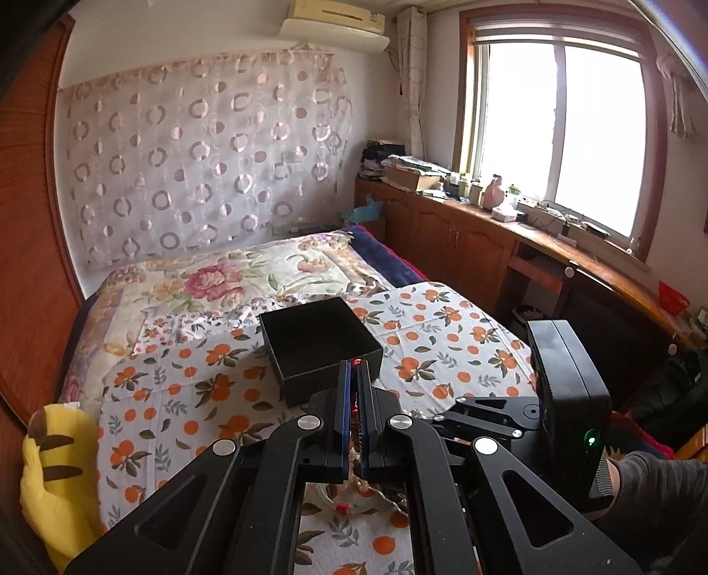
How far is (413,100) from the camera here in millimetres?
1707

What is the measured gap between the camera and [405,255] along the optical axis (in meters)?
1.958

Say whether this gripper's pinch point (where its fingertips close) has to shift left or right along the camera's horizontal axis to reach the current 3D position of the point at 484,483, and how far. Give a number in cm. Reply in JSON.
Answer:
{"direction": "right", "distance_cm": 3.3}

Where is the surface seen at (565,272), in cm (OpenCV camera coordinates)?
(59.8, -8.0, 59.5)

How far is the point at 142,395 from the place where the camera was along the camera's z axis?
278 mm

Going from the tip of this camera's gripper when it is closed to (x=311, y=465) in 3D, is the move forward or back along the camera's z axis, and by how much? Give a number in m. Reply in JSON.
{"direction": "back", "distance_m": 0.066}

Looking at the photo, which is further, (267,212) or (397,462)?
(267,212)

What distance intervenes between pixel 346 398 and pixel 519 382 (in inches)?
14.66

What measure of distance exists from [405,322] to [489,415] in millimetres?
291

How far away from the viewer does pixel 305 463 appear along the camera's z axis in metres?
0.065

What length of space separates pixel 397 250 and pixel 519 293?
95.1 centimetres

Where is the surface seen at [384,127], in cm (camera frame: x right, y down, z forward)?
(27.6, -154.6, 205.4)

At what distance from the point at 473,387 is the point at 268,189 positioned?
2016mm

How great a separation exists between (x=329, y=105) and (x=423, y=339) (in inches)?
82.47

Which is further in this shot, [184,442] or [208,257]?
[208,257]

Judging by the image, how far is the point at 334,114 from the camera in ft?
5.909

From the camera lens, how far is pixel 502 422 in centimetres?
16.9

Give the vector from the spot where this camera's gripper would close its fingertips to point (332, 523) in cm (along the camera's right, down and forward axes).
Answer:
(-2.0, 17.5, 6.1)

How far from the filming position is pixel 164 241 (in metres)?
1.642

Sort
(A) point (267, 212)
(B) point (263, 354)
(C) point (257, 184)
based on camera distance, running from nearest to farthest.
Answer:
(B) point (263, 354)
(C) point (257, 184)
(A) point (267, 212)

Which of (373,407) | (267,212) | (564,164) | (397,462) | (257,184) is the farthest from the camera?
(267,212)

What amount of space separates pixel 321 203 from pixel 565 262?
183.4 centimetres

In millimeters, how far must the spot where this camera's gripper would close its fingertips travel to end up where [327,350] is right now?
271

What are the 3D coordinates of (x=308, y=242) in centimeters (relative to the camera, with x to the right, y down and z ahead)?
(-24.2, -31.1, 141.1)

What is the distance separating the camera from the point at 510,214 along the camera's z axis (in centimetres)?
129.8

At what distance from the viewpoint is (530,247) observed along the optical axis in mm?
1173

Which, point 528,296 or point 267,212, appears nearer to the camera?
point 528,296
